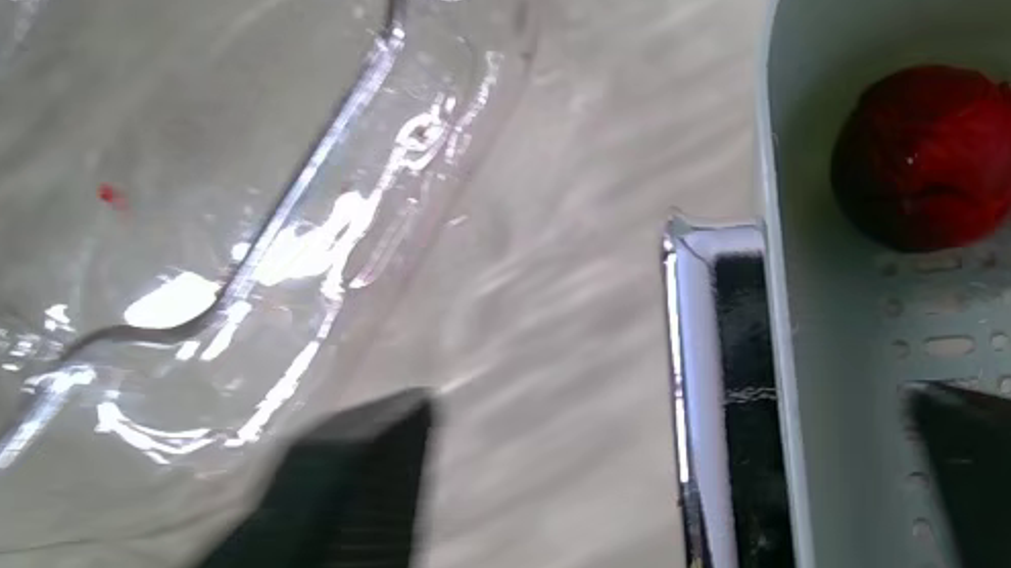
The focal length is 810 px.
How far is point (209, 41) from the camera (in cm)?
17.0
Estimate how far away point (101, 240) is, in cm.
16.7
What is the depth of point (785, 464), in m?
0.085
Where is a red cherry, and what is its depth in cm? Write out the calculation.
Location: (936, 152)
Edges: (886, 78), (977, 240)
Apparent size = sqrt((977 - 886)^2 + (240 - 78)^2) = 186 px
True size ≈ 3.1 cm
Distance = focal length * true size / apparent size = 810 * 3.1 / 186 = 13.5 cm
